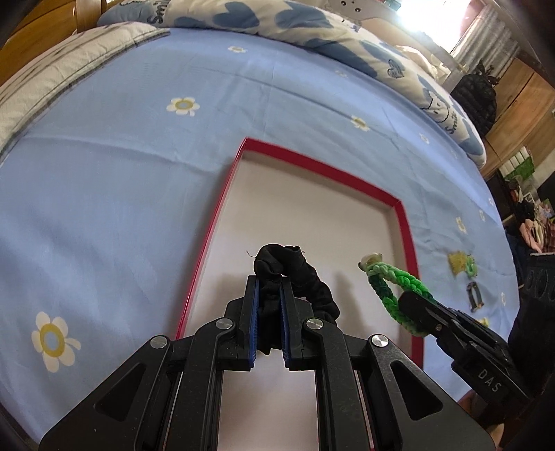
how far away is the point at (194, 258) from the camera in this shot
Around 15.7 cm.

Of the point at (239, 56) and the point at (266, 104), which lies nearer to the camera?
the point at (266, 104)

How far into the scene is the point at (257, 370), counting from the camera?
That's 12.8 cm.

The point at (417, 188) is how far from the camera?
Maybe 31.4 cm.

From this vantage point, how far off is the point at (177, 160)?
I'd say 19.7 cm.

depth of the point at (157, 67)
Somewhere near 27.7 cm.

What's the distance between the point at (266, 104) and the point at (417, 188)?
29.9 cm or so.

